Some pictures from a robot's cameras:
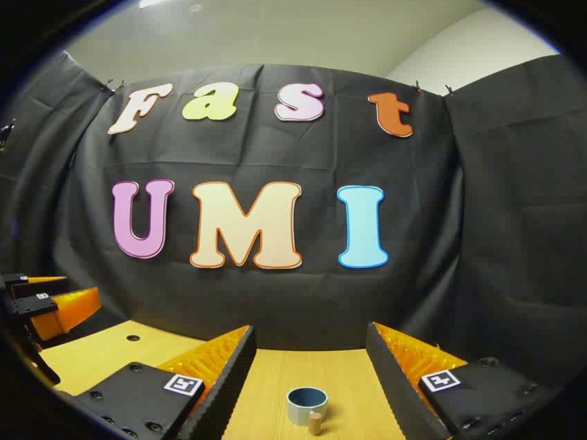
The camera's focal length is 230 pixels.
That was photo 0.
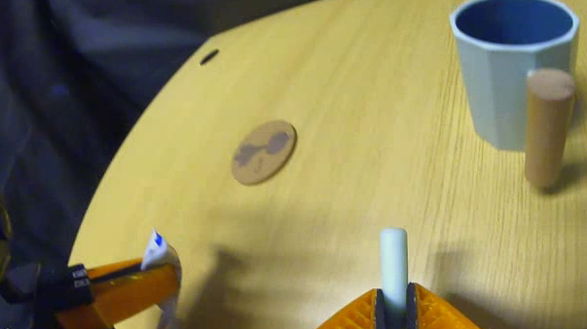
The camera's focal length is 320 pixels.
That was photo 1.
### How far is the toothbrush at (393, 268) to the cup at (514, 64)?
5.2 inches

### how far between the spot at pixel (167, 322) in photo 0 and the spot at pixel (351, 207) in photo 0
31.4 inches

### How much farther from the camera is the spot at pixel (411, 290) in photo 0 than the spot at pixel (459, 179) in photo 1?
19.5 inches

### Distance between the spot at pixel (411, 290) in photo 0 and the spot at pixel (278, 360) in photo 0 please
21.3 inches

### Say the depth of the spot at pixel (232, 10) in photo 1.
23.8 inches

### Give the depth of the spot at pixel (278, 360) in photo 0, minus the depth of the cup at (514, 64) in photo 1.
18.0 inches

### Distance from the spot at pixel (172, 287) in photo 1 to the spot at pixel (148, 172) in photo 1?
12.4 inches

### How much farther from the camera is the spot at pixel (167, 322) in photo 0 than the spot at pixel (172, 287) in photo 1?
15.5 inches

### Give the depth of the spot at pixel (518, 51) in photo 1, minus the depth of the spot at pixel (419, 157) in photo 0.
-26.7 inches

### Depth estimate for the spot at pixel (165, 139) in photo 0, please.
26.6 inches

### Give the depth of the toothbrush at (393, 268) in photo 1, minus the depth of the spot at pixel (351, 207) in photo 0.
-23.2 inches

